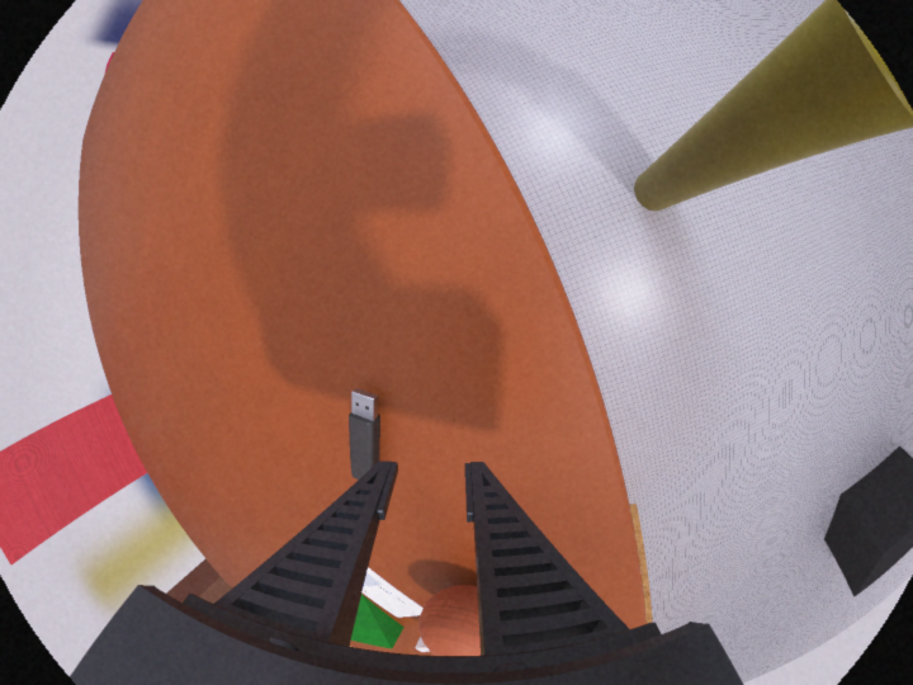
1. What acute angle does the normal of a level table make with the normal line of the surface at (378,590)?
0°
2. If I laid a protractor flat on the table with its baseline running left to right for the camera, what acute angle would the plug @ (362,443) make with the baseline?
81°
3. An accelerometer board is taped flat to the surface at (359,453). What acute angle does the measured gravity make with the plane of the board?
90°
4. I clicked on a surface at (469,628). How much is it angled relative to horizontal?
66°
